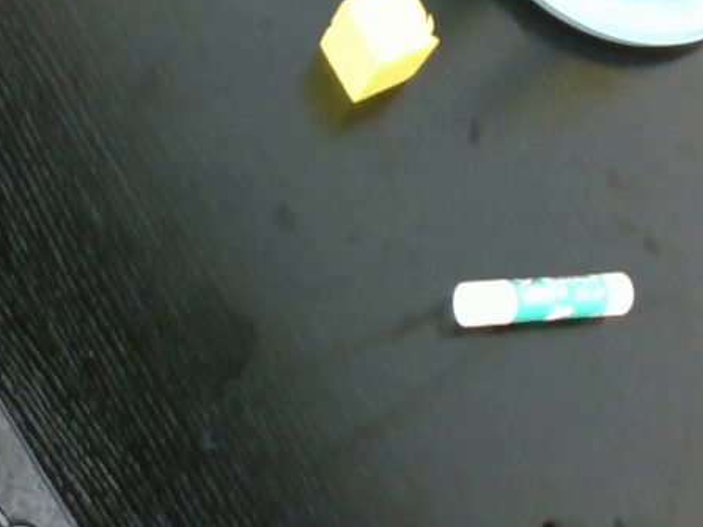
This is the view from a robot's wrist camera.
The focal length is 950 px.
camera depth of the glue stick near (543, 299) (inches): 18
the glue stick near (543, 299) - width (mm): 21
